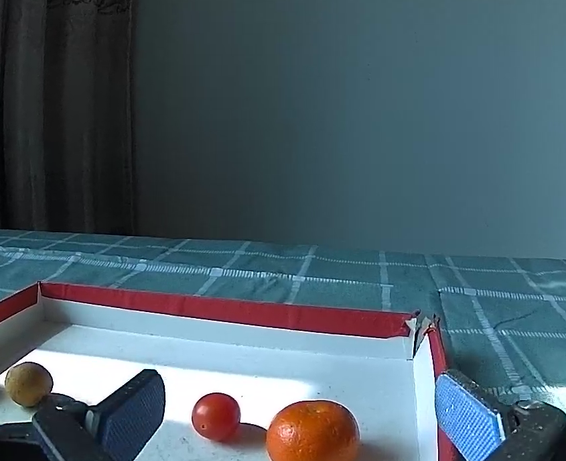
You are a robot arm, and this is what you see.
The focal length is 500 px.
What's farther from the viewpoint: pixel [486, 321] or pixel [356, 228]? pixel [356, 228]
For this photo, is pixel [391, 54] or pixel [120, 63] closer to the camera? pixel [391, 54]
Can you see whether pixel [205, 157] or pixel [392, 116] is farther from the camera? pixel [205, 157]
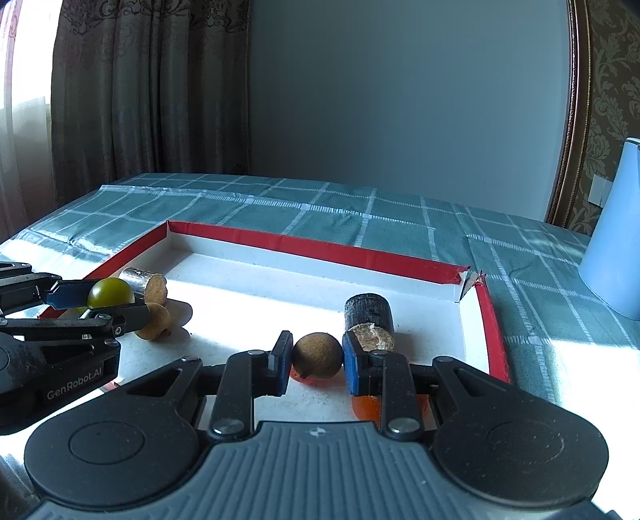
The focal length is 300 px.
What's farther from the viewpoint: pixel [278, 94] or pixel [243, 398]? pixel [278, 94]
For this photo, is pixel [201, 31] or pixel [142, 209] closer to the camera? pixel [142, 209]
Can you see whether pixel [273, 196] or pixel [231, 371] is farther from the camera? pixel [273, 196]
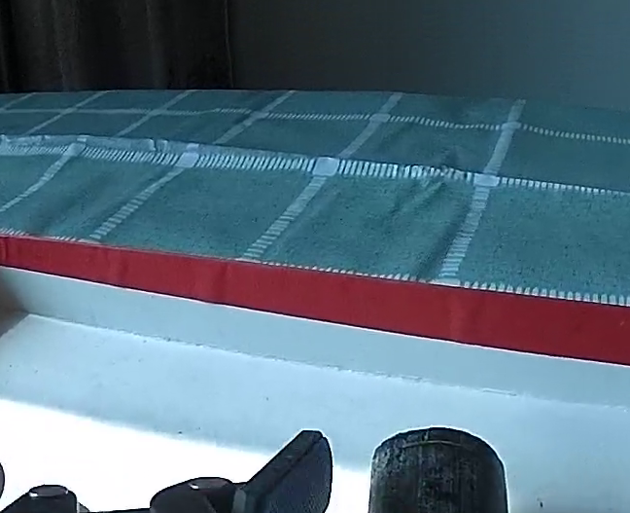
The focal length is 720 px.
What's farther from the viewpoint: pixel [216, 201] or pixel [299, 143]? pixel [299, 143]
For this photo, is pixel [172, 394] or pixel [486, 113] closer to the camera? pixel [172, 394]
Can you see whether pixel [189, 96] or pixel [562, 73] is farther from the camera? pixel [562, 73]
